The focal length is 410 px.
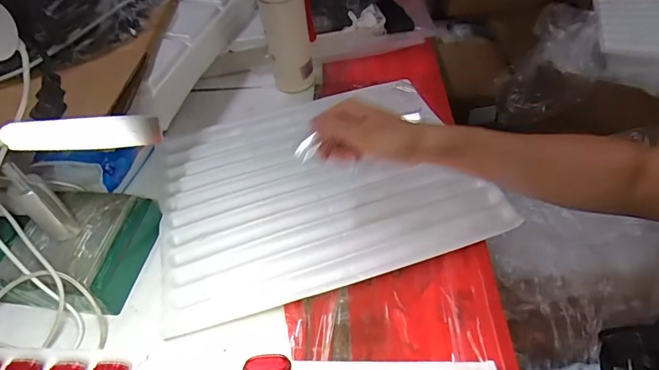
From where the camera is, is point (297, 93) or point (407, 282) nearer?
point (407, 282)

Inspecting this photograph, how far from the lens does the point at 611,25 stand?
0.971 m

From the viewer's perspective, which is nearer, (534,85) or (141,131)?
(141,131)

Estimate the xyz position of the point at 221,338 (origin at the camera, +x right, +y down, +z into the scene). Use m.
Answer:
(-0.106, 0.151, 0.402)

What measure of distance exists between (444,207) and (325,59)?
0.363 meters

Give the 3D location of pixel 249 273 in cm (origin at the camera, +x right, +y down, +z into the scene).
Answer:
(-8.5, 9.5, 43.7)

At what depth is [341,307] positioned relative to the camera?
421 millimetres

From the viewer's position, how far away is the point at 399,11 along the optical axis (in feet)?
2.462

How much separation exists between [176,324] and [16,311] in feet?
0.621

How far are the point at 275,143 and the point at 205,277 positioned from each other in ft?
0.706

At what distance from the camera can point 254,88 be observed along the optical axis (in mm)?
695

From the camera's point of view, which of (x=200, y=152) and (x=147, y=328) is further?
(x=200, y=152)

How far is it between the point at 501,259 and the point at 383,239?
37.9cm

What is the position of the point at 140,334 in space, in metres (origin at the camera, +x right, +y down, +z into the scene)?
(-0.186, 0.148, 0.404)

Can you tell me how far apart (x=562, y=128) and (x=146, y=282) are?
1090 millimetres

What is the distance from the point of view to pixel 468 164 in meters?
0.388

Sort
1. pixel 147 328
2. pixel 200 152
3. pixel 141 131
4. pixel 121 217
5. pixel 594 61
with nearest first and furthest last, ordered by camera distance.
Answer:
pixel 141 131 → pixel 147 328 → pixel 121 217 → pixel 200 152 → pixel 594 61

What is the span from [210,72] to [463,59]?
2.549ft

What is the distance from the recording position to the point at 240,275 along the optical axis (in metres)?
0.436

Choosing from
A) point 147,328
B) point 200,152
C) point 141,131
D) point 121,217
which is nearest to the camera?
point 141,131

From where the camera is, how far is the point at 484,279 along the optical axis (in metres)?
0.417

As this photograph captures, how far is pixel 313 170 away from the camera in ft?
1.699

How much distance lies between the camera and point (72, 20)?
1.575 feet
